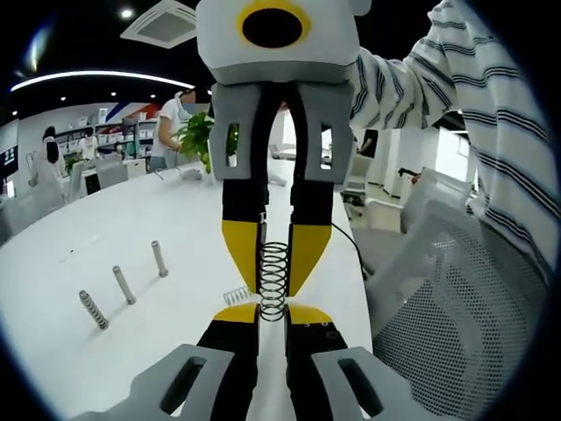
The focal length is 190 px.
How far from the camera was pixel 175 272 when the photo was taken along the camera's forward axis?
25.6 cm

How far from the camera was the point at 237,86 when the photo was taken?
86 millimetres

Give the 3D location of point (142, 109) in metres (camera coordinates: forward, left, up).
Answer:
(3.914, 4.183, 3.424)

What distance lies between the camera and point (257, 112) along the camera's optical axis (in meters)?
0.089

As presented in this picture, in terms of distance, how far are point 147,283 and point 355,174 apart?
2.507 meters

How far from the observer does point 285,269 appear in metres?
0.103

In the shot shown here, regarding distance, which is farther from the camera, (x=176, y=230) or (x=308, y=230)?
(x=176, y=230)

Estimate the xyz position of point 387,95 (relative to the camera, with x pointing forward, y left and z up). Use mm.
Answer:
(133, -115, 127)

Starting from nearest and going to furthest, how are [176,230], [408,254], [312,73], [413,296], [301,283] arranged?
[312,73] → [301,283] → [413,296] → [408,254] → [176,230]

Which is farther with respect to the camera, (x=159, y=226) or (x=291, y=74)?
(x=159, y=226)

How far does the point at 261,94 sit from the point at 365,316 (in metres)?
0.263

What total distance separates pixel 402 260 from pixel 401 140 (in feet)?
16.248

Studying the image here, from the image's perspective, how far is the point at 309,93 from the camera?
8.4 cm

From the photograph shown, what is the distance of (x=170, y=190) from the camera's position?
2.218ft

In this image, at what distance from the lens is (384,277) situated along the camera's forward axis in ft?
0.779

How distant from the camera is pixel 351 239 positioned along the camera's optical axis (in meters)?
0.394

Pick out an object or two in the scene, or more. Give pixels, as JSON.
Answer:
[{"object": "mesh office chair", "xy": [456, 289]}, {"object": "spring", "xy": [273, 279]}]

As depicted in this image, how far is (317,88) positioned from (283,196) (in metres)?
0.587
